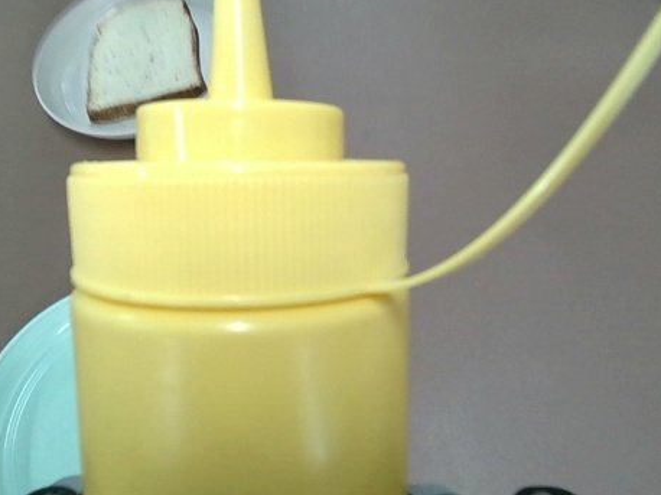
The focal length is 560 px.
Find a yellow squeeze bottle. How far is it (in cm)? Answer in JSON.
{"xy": [243, 407], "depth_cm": 8.2}
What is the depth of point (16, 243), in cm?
45.2
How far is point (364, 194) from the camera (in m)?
0.09
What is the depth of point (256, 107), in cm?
8.7
